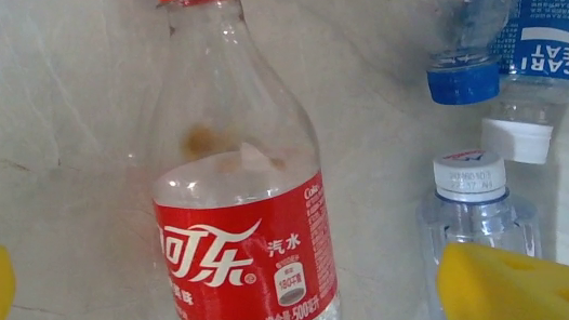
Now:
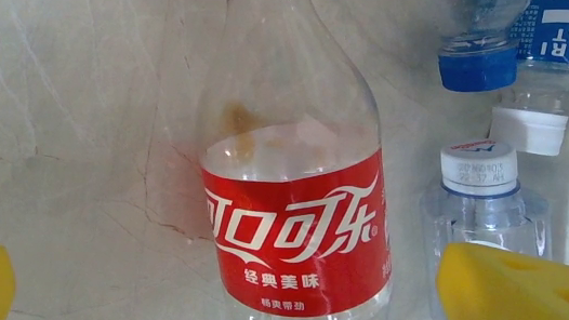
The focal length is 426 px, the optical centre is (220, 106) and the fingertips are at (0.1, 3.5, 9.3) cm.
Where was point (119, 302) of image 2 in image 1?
[133, 302]
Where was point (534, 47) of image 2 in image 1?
[516, 62]
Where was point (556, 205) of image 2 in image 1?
[544, 211]
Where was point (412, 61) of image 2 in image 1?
[405, 77]
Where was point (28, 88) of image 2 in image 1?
[52, 106]
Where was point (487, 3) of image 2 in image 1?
[469, 23]
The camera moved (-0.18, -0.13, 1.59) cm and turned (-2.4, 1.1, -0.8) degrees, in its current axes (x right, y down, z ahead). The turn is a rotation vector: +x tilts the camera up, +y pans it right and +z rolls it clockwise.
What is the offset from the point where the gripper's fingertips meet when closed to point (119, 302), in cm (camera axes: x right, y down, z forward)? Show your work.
In image 1: (133, 302)
Lens distortion: small
Corrected for the turn = (133, 302) rotated by (2.4, -1.1, 0.8) degrees = (124, 280)
Shift in y = 280 − 302 = -22 px
Pixels from centre = 280 − 106 = 174 px
Depth = (focal length × move down − pixels from centre × move ahead) ÷ shift = (426 × (-0.13) − 174 × 1.59) ÷ (-22) = (-55.38 − 276.66) ÷ (-22) = -332.04 ÷ (-22) = 15.1 cm
Right of the camera = (x − centre x) × depth ÷ focal length = (119 − 220) × 15.1 ÷ 426 = -3.6 cm
Down from the camera = (y − centre y) × depth ÷ focal length = (302 − 106) × 15.1 ÷ 426 = 6.9 cm
Offset = (right, down, depth) − fingertips = (-3.6, 6.9, 15.1) − (0.1, 3.5, 9.3) = (-3.7, 3.4, 5.8) cm
If I closed now, would that point be between the fingertips? no
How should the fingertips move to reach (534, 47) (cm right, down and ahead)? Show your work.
In image 1: (516, 62)
Lens distortion: small
Corrected for the turn = (516, 62) rotated by (2.4, -1.1, 0.8) degrees = (506, 49)
Shift in x = 506 − 534 = -28 px
Pixels from centre = 506 − 220 = 286 px
Depth = (focal length × move right − pixels from centre × move ahead) ÷ shift = (426 × (-0.18) − 286 × 1.59) ÷ (-28) = (-76.68 − 454.74) ÷ (-28) = -531.42 ÷ (-28) = 19.0 cm
Right of the camera ≈ 14.2 cm
Down from the camera ≈ -2.7 cm
Offset = (right, down, depth) − fingertips = (14.2, -2.7, 19.0) − (0.1, 3.5, 9.3) = (14.1, -6.2, 9.7) cm
If I closed now, would that point be between the fingertips? no
